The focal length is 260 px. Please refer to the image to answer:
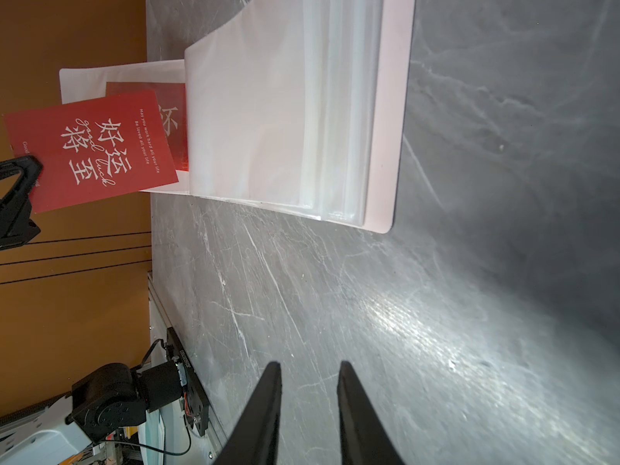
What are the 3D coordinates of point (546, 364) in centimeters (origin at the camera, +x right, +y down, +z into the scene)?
(9.0, 4.7, 10.1)

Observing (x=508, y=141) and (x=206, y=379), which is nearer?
(x=508, y=141)

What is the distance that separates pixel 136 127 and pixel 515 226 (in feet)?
1.091

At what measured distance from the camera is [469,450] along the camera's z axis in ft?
0.409

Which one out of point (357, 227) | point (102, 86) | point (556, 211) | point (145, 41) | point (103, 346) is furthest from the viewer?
point (103, 346)

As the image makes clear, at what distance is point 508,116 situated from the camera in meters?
0.102

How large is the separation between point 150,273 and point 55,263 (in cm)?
18.4

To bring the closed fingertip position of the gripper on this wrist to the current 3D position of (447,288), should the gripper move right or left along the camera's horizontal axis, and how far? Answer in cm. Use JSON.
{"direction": "right", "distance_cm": 6.6}

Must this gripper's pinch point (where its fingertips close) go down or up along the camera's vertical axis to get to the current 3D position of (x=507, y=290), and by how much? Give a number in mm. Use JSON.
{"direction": "up", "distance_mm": 27}

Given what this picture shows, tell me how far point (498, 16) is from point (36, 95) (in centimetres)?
69.1

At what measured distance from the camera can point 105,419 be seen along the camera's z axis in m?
0.370

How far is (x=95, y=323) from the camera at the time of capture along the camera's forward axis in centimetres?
64.8

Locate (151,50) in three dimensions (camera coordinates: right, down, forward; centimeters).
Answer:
(-29.9, -31.9, 48.1)

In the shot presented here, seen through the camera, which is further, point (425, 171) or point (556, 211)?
point (425, 171)

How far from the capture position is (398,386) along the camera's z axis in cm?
15.0

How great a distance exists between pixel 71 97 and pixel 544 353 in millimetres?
517

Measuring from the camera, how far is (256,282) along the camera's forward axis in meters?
0.262

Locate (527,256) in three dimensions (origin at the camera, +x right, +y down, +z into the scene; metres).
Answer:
(0.084, 0.009, 0.102)

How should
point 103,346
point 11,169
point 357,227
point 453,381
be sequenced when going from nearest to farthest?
point 453,381 < point 357,227 < point 11,169 < point 103,346

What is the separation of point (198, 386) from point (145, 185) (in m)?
0.316

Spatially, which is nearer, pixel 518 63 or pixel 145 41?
pixel 518 63

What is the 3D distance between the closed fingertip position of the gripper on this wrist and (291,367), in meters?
0.146

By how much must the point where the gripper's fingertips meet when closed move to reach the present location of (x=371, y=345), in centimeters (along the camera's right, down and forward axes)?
(3.8, 1.6, 6.6)

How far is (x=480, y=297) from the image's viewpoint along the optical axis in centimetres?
11.5

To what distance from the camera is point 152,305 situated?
2.258ft

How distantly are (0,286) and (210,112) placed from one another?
24.29 inches

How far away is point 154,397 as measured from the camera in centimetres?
42.6
